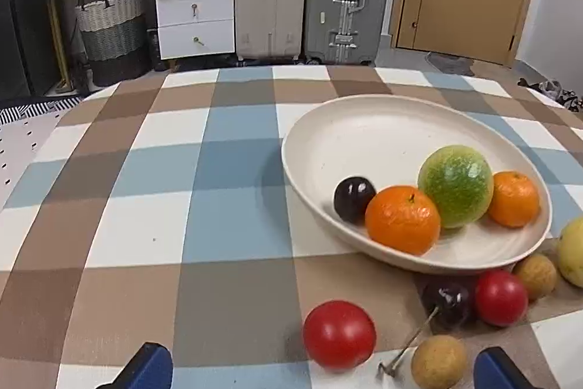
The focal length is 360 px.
Operator: Is the cream oval bowl near (x=382, y=138) supposed to come closer to the camera or go farther from the camera to get to the red tomato near (x=339, y=334)?
Robot: Closer
Operator: in this photo, which way does the red tomato near (x=339, y=334) have to slide to end up at the green round fruit near (x=454, y=177): right or left?
Robot: Right
Operator: What is the depth of the cream oval bowl near (x=382, y=138) relative to the green round fruit near (x=454, y=177), as seen from the camera: closer or farther?
Robot: Farther
Operator: Can you confirm whether the red tomato near (x=339, y=334) is wider than 1.3 centimetres? True or false?
Robot: True
Operator: On the screen, to get to the dark cherry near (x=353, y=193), which vertical direction does the red tomato near (x=339, y=334) need to take?
Robot: Up
Operator: Camera stays still; the cream oval bowl near (x=382, y=138) moves. Right or left to be horizontally centred?
Robot: Left
